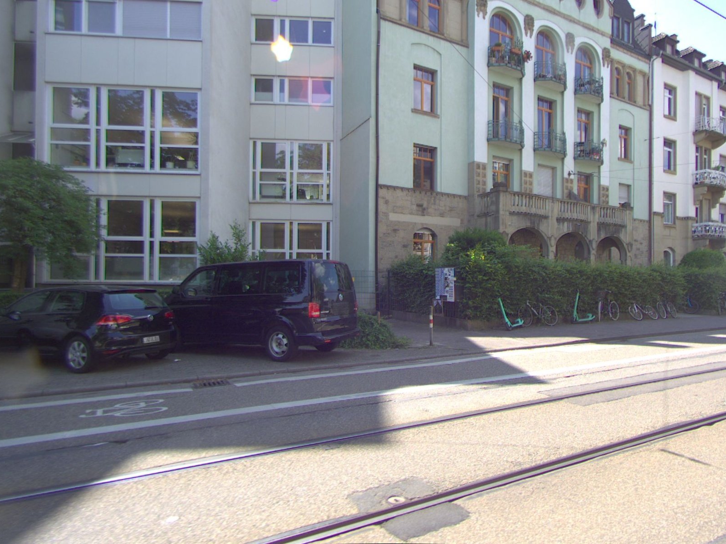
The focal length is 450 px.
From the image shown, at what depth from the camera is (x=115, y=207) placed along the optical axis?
20051 millimetres

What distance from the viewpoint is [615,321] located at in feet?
48.7

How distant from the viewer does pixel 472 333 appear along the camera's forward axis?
39.4ft

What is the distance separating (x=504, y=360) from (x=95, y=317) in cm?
725

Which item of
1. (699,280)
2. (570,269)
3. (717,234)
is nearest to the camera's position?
(570,269)

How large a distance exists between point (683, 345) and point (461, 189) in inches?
495

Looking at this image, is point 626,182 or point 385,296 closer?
point 385,296

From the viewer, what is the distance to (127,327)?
8202 mm

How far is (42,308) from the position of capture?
8347mm

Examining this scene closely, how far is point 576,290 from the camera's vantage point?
51.5 feet

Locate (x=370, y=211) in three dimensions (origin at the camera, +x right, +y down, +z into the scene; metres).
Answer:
(0.33, -2.41, 18.74)

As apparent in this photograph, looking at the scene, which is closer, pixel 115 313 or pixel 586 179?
pixel 115 313

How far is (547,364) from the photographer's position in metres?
7.87

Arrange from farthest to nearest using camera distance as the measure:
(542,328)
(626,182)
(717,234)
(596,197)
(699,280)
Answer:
(717,234), (626,182), (596,197), (699,280), (542,328)

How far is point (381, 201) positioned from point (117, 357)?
12.3 metres

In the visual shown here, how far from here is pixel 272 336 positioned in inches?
349

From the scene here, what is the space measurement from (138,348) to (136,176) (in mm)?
9718

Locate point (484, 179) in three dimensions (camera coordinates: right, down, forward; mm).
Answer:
(5877, -4269, 21154)

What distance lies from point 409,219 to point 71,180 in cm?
1217

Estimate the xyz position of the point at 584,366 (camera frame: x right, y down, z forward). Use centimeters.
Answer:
(393, 161, 767)

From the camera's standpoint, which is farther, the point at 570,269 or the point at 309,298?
the point at 570,269

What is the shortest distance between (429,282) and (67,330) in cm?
1042

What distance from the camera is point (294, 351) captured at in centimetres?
934
